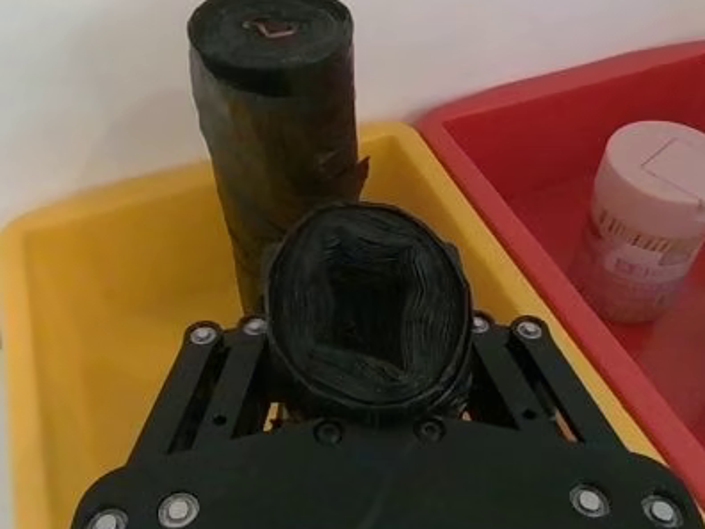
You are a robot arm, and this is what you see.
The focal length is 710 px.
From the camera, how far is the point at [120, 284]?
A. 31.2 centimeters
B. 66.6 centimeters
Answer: A. 31.2 centimeters
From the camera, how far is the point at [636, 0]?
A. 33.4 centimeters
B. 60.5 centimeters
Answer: A. 33.4 centimeters
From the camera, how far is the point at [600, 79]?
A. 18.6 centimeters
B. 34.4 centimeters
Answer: B. 34.4 centimeters
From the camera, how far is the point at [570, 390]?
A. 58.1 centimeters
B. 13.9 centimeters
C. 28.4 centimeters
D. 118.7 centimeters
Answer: B. 13.9 centimeters
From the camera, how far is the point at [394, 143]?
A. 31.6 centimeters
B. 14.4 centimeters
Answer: A. 31.6 centimeters
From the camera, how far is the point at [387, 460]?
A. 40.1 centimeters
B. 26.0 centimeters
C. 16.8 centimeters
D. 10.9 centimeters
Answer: D. 10.9 centimeters
